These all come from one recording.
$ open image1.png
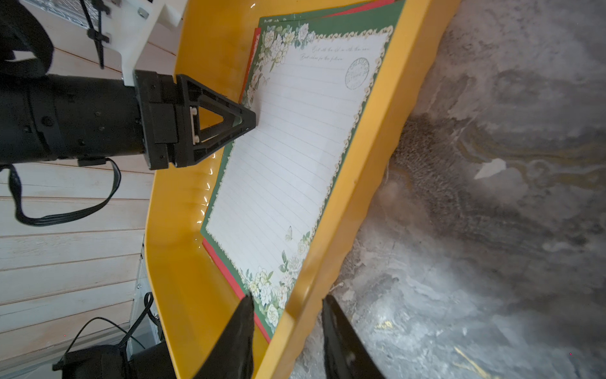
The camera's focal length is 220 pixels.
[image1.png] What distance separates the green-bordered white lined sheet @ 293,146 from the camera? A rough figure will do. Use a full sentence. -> The green-bordered white lined sheet @ 293,146 sits 19 cm from the camera.
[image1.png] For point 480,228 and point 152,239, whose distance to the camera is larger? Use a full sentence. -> Looking at point 480,228 and point 152,239, the one further back is point 152,239.
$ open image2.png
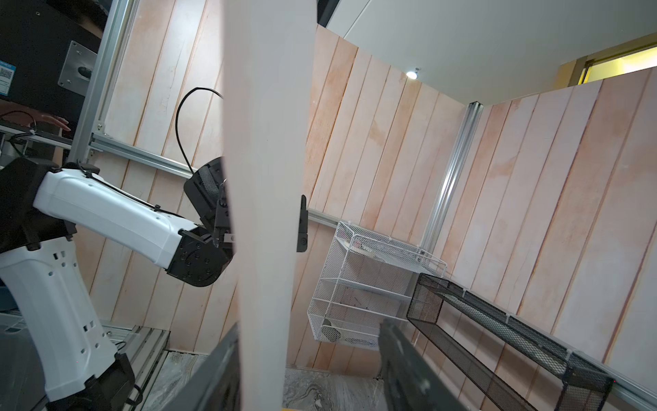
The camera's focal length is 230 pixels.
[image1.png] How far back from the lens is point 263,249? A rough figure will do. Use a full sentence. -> The distance from the camera to point 263,249 comes out to 21 cm.
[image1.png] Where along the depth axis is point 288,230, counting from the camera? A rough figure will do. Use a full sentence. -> The range from the camera to point 288,230 is 19 cm.
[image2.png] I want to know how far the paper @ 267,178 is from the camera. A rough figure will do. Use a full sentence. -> The distance between the lens and the paper @ 267,178 is 5 cm.
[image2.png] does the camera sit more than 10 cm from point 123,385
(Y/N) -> Y.
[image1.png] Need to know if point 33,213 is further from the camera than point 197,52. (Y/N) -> Y.
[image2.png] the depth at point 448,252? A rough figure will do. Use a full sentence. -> From where the picture was taken, point 448,252 is about 74 cm away.
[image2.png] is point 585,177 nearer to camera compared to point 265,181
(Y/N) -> N.
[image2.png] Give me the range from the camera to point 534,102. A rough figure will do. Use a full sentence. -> From where the picture was taken, point 534,102 is about 62 cm away.
